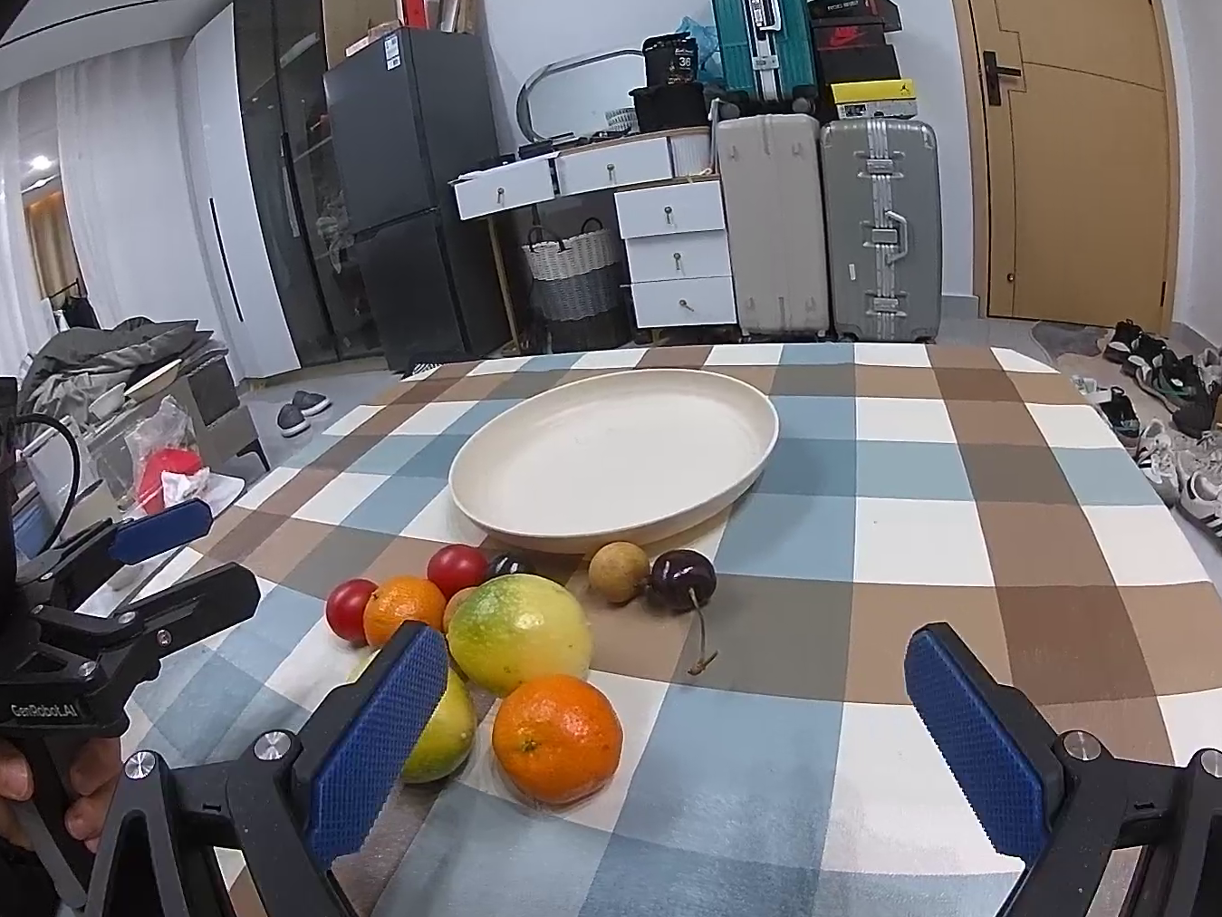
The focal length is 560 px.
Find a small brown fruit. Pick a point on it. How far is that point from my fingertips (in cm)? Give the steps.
Where the fingertips would meet: pixel (682, 627), depth ~ 12.9 cm
Small brown fruit: pixel (617, 568), depth ~ 23.0 cm
Ahead = object depth - fingertip depth = 23.0 - 12.9 = 10.1 cm
Right of the fingertips ~ -2.6 cm
Down from the fingertips ~ 0.3 cm
Total distance = sqrt(ahead**2 + right**2 + down**2) = sqrt(10.1**2 + (-2.6)**2 + 0.3**2) = 10.4 cm
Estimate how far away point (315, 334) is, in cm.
237.3
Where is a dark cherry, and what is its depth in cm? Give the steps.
Position in the image: (683, 576)
Edge pixels: (649, 580), (716, 580)
Apparent span = 716 - 649 = 67 px
Physical span ~ 2.8 cm
Distance = focal length * physical span / apparent span = 560 * 2.8 / 67 = 23.4 cm
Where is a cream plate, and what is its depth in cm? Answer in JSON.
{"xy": [628, 454], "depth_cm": 35.0}
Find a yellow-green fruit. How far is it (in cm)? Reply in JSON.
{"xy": [522, 625], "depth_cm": 17.6}
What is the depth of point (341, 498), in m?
0.363
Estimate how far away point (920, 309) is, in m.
1.486
